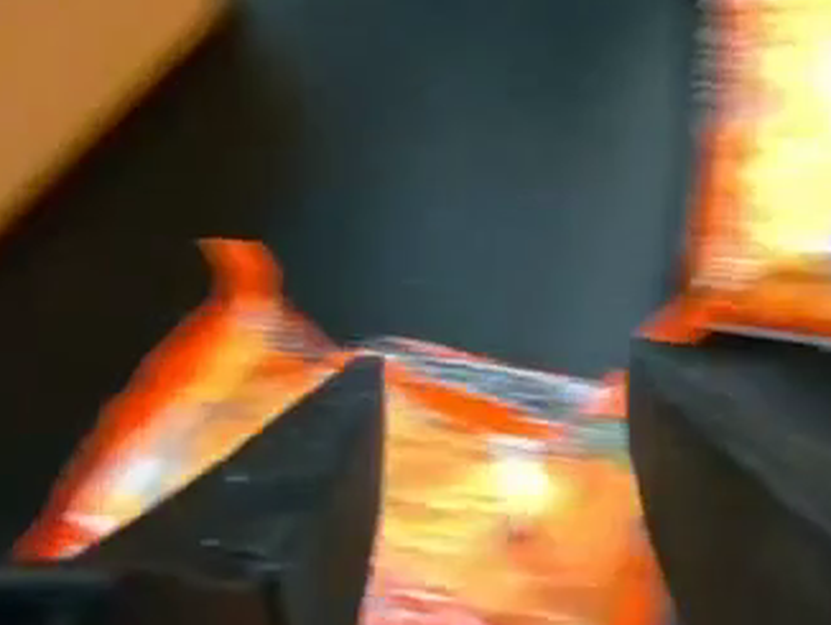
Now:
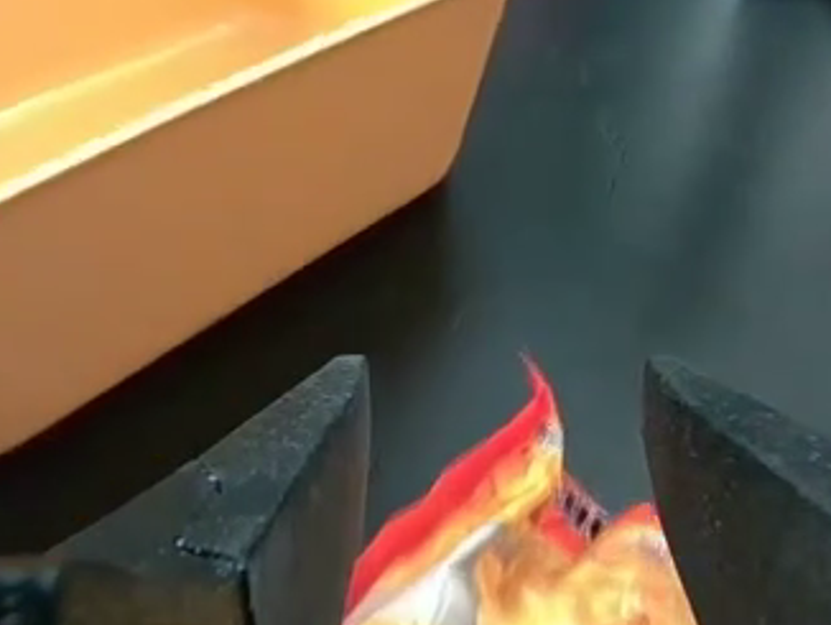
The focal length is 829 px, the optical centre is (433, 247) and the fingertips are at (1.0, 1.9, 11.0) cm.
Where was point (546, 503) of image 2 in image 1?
[271, 359]
